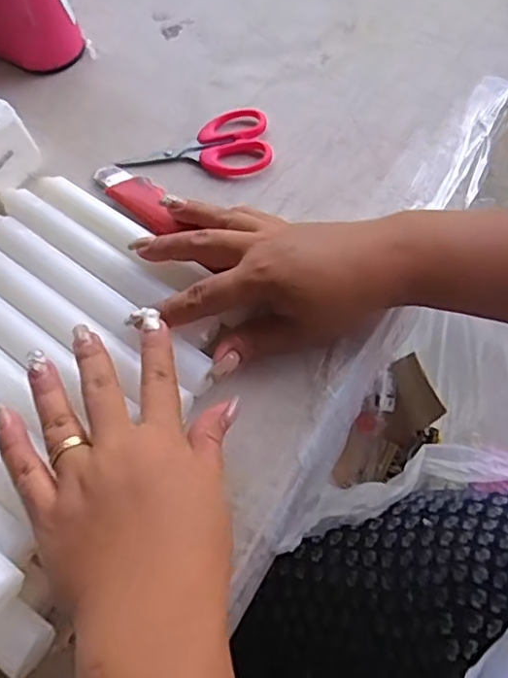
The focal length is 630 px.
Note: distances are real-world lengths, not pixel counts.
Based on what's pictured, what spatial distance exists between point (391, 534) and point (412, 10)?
16.88 inches

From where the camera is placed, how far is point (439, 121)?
445 mm

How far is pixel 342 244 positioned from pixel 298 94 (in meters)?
0.199

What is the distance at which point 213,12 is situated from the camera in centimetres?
53.9

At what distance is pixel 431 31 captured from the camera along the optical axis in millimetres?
496

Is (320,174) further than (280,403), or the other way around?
(320,174)

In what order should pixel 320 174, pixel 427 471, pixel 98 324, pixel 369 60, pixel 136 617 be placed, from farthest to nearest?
pixel 427 471
pixel 369 60
pixel 320 174
pixel 98 324
pixel 136 617

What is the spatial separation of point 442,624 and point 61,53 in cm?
50.3

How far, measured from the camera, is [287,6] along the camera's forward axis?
1.739ft

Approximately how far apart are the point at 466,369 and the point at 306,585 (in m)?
0.237

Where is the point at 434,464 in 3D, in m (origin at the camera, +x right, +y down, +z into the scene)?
(0.156, 0.104, 0.556)

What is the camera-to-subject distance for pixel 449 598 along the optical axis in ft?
1.395

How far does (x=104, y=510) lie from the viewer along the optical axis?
28.0cm

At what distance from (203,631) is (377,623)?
0.751 feet

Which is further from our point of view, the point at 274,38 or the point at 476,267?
the point at 274,38

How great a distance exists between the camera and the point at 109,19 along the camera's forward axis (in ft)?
1.779

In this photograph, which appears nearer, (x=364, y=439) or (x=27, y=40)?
(x=27, y=40)

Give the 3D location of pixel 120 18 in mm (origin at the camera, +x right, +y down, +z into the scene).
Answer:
(-122, -292, 546)

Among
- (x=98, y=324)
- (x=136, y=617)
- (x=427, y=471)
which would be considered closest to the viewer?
(x=136, y=617)

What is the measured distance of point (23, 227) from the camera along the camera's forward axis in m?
0.429

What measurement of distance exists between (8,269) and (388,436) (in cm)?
45.1

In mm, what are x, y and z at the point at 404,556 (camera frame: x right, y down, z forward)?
(105, 145, 458)

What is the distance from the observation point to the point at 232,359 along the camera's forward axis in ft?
1.199
